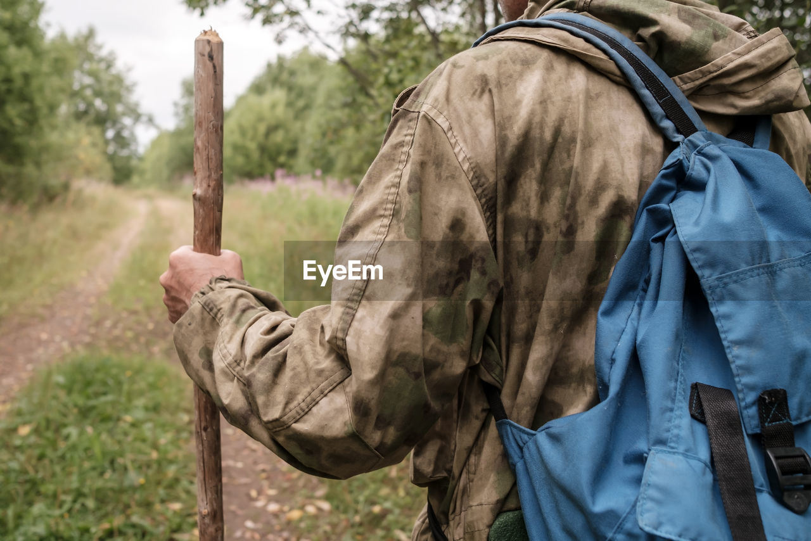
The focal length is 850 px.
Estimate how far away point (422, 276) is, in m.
0.785
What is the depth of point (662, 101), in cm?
80.6
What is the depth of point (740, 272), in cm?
73.7
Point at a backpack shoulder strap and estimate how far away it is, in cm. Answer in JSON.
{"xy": [630, 66], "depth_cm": 80.9}
